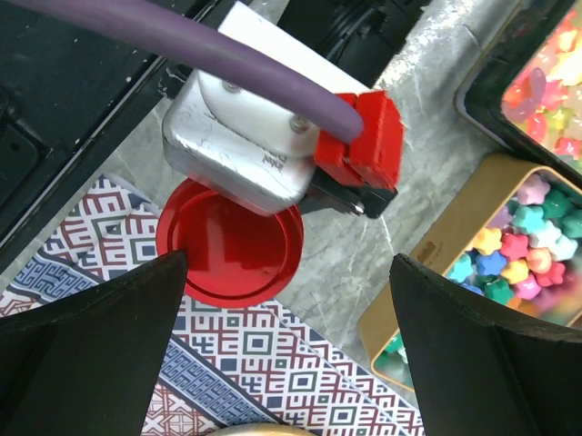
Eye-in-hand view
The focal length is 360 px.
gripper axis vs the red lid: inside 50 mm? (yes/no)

yes

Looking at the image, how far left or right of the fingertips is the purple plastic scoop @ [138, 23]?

left by 18 mm

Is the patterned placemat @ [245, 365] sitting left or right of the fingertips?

left

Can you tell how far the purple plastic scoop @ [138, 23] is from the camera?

53 mm

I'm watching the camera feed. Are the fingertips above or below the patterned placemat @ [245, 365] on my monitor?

above

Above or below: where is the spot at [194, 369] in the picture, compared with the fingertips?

below

